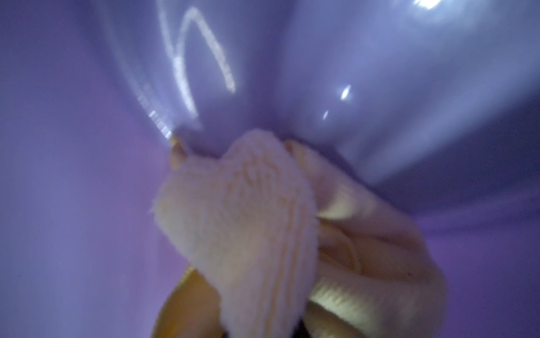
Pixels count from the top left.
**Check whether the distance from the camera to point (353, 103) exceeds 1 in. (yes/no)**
Yes.

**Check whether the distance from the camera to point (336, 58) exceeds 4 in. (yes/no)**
No.

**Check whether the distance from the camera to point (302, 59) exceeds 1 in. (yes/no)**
Yes.

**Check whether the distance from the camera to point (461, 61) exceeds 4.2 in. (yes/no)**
No.

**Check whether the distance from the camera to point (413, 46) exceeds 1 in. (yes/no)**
Yes.

